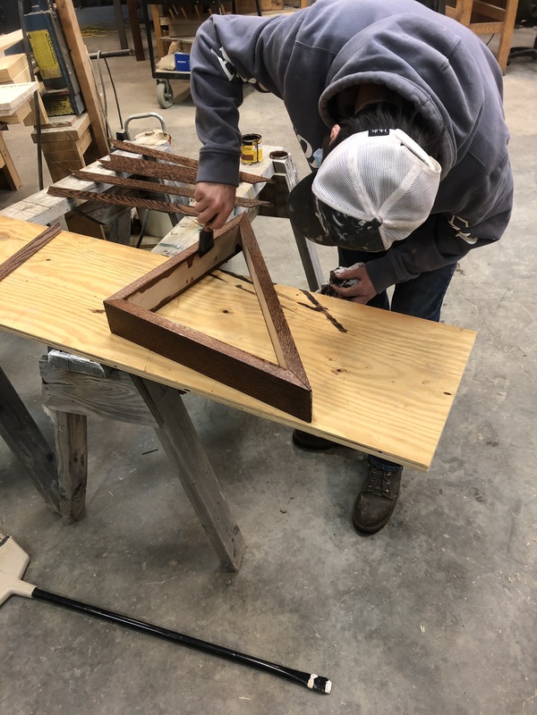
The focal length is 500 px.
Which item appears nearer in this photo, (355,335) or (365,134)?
(365,134)

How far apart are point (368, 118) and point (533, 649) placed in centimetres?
150

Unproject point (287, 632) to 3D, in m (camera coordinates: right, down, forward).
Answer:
(0.06, 0.82, 1.48)

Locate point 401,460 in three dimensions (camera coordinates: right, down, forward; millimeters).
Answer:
(237, 184, 891)

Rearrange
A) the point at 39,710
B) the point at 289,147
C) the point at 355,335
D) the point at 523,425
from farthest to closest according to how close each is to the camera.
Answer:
the point at 289,147 → the point at 523,425 → the point at 39,710 → the point at 355,335

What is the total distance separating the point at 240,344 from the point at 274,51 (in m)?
0.66

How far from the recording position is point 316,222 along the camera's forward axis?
1.16 metres

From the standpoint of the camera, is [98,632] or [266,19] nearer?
[266,19]

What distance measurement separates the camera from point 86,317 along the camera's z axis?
120cm

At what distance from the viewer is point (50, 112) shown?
2.59 m

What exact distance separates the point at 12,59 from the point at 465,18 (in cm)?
467

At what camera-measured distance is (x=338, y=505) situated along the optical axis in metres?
1.81

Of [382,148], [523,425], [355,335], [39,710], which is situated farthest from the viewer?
[523,425]

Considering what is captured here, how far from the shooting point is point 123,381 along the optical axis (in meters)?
1.17

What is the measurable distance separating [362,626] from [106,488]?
3.37 ft

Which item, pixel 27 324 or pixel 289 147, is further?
pixel 289 147

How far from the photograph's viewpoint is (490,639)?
1.45 meters

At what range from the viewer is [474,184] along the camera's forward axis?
3.40 ft

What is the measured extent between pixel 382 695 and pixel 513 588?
53 cm

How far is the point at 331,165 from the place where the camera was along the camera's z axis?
783mm

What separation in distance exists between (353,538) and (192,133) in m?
3.98

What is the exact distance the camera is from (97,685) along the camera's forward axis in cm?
139

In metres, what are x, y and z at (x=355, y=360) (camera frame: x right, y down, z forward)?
(0.19, 0.01, 1.08)
